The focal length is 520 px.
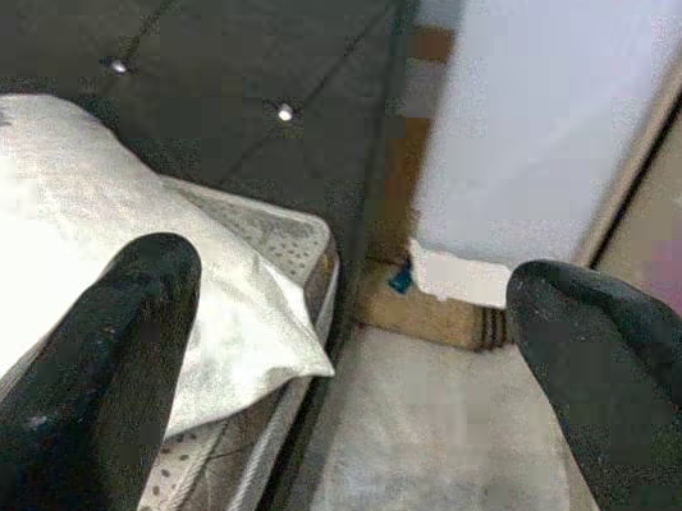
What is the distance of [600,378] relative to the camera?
0.08 meters

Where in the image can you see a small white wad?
[458,276]

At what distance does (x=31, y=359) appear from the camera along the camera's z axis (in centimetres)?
6.2

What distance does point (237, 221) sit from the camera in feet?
2.47

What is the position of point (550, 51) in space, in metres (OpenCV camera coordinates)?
(0.399, -0.388, 0.985)

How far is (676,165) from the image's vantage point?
0.89 metres

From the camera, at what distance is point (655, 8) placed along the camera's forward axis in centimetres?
91.5

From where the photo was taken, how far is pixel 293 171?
0.76 metres

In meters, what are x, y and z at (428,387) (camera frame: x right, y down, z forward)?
(0.174, 0.266, 1.058)

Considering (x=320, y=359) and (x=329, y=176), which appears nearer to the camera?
(x=320, y=359)

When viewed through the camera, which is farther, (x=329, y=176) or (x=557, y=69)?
(x=557, y=69)

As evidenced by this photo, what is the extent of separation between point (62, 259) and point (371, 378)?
73.9 centimetres

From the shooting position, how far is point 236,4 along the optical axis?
64.3 cm

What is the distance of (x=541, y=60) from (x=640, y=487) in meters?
1.07

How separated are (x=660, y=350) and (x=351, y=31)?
0.63m

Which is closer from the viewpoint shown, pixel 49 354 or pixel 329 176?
pixel 49 354

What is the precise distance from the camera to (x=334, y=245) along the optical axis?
0.78 m

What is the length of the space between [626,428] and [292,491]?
87.2 cm
